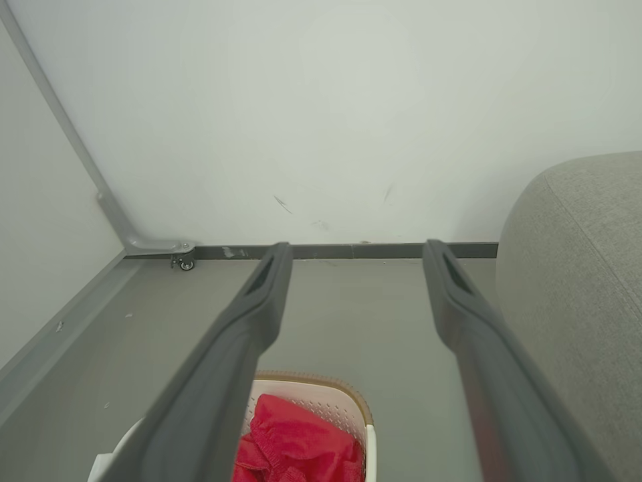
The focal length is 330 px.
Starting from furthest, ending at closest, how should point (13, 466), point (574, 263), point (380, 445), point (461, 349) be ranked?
point (13, 466) → point (380, 445) → point (574, 263) → point (461, 349)

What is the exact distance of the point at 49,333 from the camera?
0.78 m

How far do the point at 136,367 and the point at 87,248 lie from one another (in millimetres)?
360

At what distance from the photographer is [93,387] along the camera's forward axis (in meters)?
0.72

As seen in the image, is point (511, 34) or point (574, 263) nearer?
point (574, 263)

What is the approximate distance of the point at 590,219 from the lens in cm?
33.1

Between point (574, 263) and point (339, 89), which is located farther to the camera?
point (339, 89)

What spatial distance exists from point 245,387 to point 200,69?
0.77 m

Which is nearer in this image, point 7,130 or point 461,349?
point 461,349

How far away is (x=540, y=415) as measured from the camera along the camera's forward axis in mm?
56

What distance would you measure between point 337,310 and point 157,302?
1.633ft

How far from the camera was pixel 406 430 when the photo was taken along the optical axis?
520mm

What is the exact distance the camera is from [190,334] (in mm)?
790

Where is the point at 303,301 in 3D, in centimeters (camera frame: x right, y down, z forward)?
(-4.2, 14.9, 81.3)

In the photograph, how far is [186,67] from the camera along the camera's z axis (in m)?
0.71

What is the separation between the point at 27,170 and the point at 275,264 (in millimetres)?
945

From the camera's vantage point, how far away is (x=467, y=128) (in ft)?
2.08

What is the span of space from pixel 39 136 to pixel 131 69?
0.937 ft

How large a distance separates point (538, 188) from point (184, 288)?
2.836ft

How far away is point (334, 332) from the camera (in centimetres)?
71.7

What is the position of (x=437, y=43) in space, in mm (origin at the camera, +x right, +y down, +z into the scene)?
(197, -333, 572)

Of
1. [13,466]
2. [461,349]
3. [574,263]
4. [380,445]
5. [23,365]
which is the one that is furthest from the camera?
[23,365]

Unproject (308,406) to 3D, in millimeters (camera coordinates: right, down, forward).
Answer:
(-18, 244, 476)
